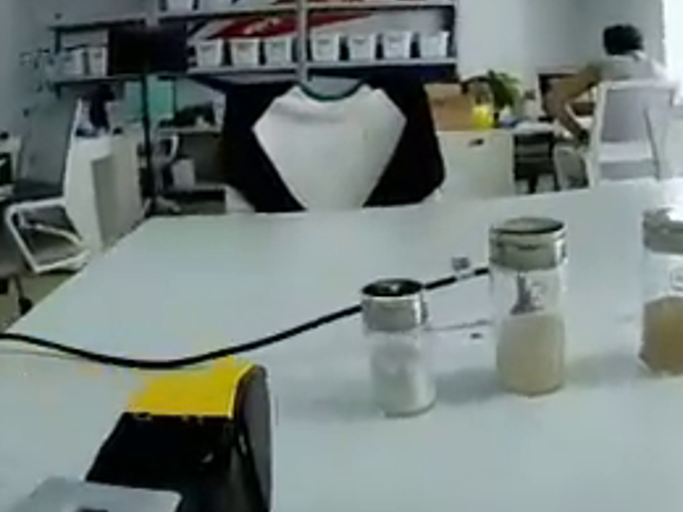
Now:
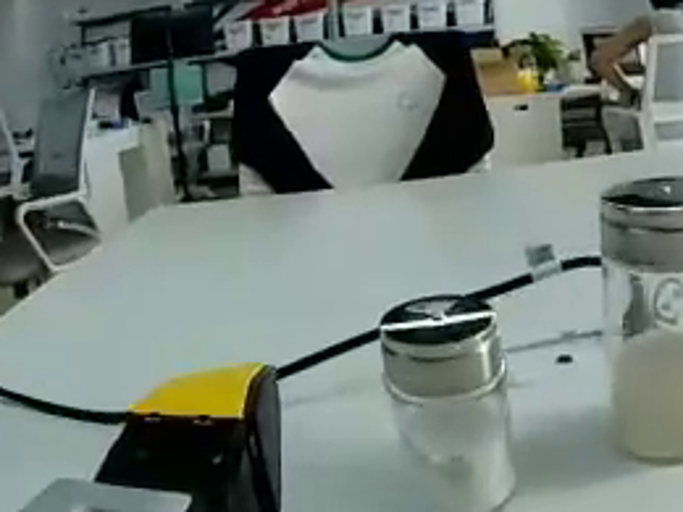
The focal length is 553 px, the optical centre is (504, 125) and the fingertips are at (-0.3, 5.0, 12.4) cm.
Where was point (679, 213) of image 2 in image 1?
[531, 240]
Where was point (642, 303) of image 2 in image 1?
[526, 298]
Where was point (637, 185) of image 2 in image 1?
[506, 222]
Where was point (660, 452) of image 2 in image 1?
[529, 389]
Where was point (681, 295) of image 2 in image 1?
[546, 291]
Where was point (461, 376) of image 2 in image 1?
[401, 327]
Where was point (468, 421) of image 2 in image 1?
[404, 357]
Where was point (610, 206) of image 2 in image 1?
[495, 234]
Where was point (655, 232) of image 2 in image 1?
[522, 251]
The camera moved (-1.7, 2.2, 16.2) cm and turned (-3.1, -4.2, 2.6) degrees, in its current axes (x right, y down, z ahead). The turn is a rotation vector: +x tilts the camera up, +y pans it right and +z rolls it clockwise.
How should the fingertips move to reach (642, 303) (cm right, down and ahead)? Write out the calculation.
In image 1: (526, 298)
Lens distortion: too large to triangulate
Depth ≈ 19.8 cm
Right of the camera ≈ 5.2 cm
Down from the camera ≈ 6.8 cm
Offset = (right, down, depth) - fingertips = (5.2, 6.8, 19.8) - (-0.3, 5.0, 12.4) = (5.5, 1.8, 7.4) cm
Between the fingers? no
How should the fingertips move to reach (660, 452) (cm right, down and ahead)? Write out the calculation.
In image 1: (529, 389)
Lens distortion: too large to triangulate
Depth ≈ 20.2 cm
Right of the camera ≈ 6.8 cm
Down from the camera ≈ 14.2 cm
Offset = (right, down, depth) - fingertips = (6.8, 14.2, 20.2) - (-0.3, 5.0, 12.4) = (7.1, 9.2, 7.8) cm
Between the fingers? no
